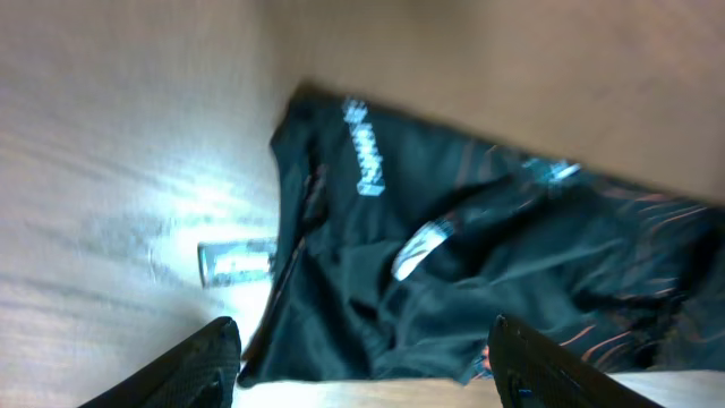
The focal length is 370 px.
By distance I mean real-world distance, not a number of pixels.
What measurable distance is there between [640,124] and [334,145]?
0.753ft

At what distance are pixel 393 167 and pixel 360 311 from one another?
0.101 metres

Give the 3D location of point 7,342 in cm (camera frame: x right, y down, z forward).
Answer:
(-21.2, 8.2, 21.7)

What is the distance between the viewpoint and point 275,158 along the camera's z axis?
218mm

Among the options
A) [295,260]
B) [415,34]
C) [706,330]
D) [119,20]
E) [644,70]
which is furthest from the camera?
[706,330]

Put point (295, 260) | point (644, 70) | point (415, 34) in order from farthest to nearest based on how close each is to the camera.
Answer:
point (644, 70)
point (295, 260)
point (415, 34)

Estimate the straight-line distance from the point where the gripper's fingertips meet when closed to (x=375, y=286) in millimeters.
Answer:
148

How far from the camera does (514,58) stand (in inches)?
9.13

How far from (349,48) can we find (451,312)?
0.192 metres

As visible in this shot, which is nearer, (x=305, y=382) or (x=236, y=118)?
(x=236, y=118)

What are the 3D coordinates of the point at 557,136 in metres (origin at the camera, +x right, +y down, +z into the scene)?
(0.135, -0.048, 0.256)

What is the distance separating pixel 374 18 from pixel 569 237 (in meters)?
0.184

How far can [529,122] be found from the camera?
0.815ft

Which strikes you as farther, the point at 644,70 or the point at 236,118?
the point at 644,70

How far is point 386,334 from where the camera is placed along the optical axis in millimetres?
260

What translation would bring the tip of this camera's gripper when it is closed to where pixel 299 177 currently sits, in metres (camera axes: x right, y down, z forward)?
(-0.038, -0.050, 0.124)

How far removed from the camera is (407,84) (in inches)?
8.75

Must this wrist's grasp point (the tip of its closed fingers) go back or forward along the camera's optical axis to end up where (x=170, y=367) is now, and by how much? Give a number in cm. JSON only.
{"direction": "back", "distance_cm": 3.0}

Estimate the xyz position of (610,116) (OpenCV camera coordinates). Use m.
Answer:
(0.175, -0.063, 0.260)

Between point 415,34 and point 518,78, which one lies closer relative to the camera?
point 415,34

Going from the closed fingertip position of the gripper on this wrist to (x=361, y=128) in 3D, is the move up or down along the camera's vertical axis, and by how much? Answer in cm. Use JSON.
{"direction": "up", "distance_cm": 7.8}

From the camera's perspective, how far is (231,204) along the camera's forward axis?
22.1 cm

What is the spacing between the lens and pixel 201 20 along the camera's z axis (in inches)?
7.42

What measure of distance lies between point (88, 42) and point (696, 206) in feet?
1.445

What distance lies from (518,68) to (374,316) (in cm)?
18.9

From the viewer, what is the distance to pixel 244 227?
22.7cm

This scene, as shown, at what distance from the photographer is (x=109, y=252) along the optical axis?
214 millimetres
